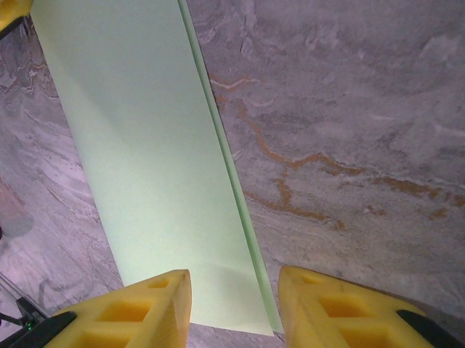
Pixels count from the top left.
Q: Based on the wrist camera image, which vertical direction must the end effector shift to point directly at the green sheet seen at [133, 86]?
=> Up.
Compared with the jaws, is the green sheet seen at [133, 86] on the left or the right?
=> Left.
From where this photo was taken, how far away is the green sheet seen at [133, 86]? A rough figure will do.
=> Roughly 11 cm.
